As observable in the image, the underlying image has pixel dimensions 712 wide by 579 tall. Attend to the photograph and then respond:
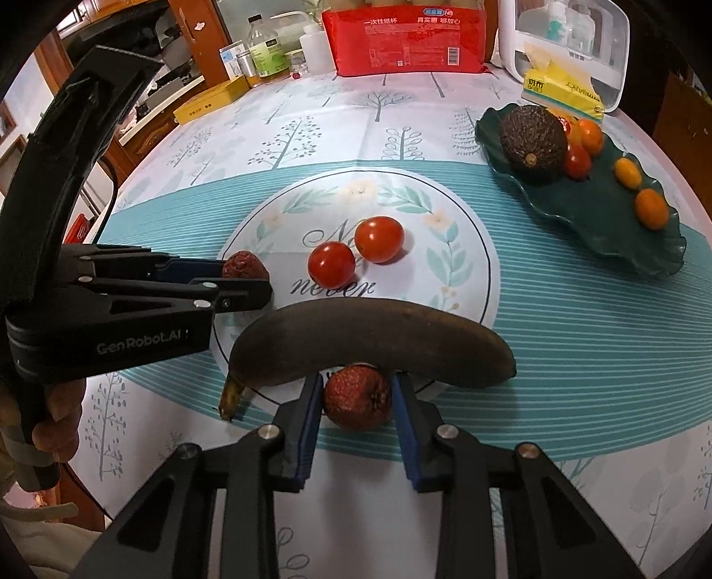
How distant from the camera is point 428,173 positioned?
0.208 metres

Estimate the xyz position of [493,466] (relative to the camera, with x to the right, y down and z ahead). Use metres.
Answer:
(0.040, 0.051, 0.060)

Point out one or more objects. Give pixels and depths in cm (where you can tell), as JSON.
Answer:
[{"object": "yellow box", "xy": [211, 101], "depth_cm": 45.9}, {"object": "white storage case", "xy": [567, 29]}, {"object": "tissue pack", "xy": [563, 93]}, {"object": "avocado", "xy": [532, 138], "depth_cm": 15.0}, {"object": "dark green leaf-shaped plate", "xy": [599, 219]}, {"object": "dark overripe banana", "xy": [368, 344], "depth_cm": 11.4}]

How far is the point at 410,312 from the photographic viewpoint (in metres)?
0.116

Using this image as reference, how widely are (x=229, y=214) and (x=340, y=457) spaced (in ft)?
0.710

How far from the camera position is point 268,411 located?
0.132 meters

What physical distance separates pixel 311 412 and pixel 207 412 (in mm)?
93

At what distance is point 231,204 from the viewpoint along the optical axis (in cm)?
23.4

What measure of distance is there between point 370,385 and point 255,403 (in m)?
0.071

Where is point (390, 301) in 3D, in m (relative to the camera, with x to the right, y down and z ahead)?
(0.016, 0.005, 0.122)

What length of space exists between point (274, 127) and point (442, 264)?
304 millimetres

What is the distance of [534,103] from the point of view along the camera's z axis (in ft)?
0.922

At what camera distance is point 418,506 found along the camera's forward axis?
3.79 inches

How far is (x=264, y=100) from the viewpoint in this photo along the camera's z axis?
0.410m

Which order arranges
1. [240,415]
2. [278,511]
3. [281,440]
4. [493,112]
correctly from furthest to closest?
[493,112], [240,415], [278,511], [281,440]

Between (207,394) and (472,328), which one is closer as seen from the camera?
(472,328)

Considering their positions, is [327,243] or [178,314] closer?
[178,314]

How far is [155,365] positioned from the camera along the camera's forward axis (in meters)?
0.159
